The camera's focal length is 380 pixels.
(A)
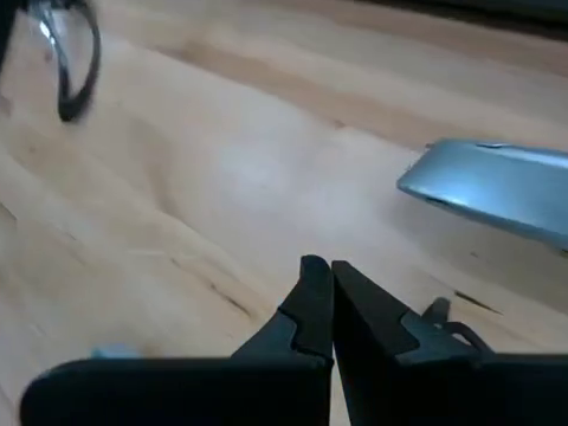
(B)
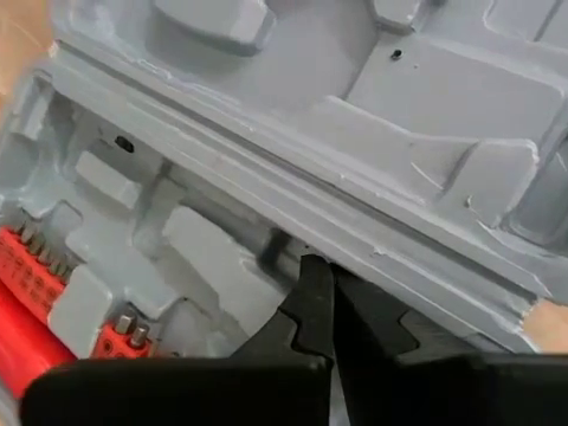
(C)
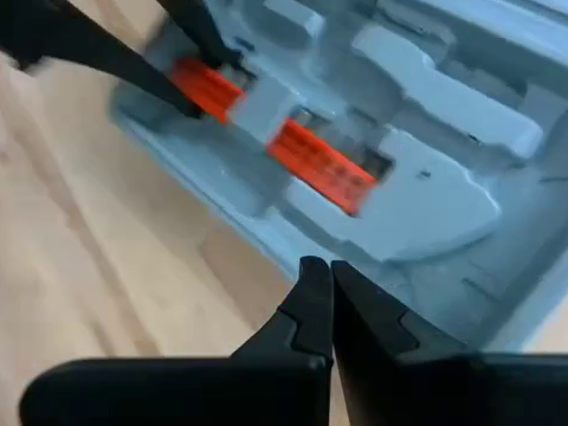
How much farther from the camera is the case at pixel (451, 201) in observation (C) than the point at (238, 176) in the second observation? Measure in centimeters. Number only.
2.9
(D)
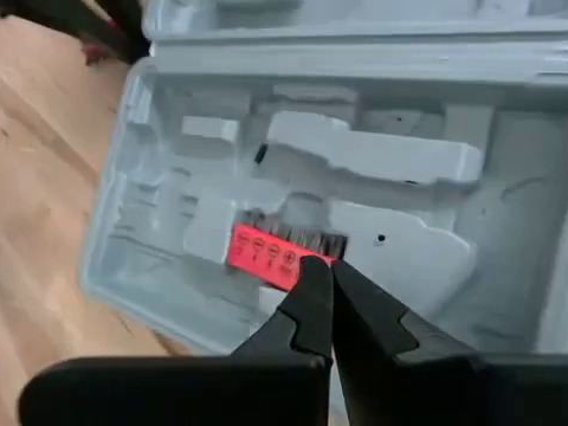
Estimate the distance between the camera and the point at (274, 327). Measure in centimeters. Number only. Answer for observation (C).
6.8
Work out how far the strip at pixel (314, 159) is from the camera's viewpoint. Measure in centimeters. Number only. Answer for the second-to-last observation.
16.0
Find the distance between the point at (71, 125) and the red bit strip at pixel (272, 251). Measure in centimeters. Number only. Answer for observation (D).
18.9
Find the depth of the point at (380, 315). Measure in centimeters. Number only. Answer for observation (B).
7.2
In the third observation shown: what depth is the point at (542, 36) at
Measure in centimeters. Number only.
13.0
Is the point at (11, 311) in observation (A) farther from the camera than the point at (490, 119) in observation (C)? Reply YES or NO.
YES
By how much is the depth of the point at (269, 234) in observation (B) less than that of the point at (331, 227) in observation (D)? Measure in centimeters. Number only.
3.4
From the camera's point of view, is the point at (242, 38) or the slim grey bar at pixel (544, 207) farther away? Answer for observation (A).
point at (242, 38)
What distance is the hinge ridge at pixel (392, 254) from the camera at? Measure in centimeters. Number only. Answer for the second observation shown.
8.9
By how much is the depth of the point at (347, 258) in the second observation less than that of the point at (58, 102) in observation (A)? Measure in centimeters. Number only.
21.7
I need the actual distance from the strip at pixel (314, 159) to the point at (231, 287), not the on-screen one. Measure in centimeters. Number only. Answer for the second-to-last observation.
6.9
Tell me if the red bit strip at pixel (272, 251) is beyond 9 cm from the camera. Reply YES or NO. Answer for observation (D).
YES
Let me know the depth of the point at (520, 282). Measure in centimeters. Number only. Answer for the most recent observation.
11.5
